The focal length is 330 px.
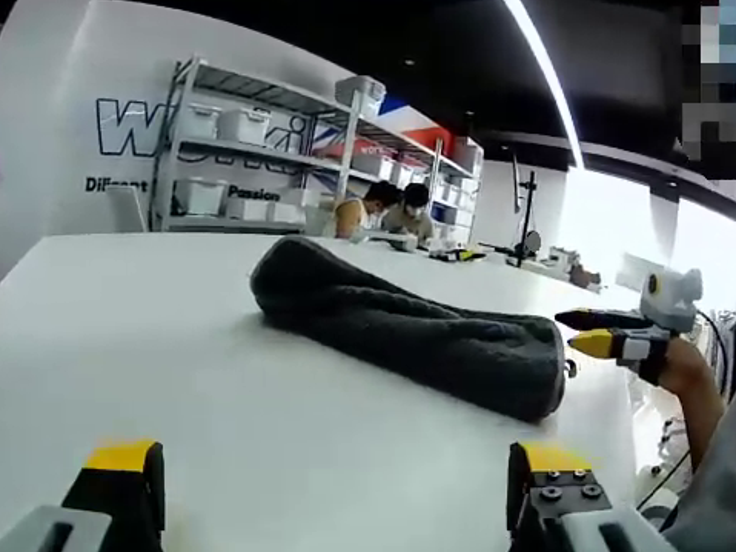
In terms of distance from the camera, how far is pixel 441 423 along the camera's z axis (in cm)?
22.4

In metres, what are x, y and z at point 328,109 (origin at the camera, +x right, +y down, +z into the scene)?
(-0.348, -1.543, 2.719)

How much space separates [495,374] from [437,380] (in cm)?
5.6

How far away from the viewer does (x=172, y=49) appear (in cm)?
179.2

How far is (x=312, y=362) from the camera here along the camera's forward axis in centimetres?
28.7

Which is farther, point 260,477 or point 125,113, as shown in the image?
point 125,113

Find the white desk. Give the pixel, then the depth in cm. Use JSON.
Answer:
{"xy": [251, 437], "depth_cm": 17.1}

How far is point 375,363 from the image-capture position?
309 millimetres

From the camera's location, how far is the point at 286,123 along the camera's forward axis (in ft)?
9.30

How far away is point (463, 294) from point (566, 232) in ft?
19.32

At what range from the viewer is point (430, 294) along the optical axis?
66.6 centimetres

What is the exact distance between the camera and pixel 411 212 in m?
2.72

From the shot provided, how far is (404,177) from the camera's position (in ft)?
11.56

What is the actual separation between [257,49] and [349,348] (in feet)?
10.25

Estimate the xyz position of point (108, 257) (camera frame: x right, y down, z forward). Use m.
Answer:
(-0.521, -0.048, 0.502)

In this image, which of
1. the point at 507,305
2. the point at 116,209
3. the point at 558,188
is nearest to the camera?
the point at 507,305

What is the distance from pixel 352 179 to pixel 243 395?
3519 millimetres
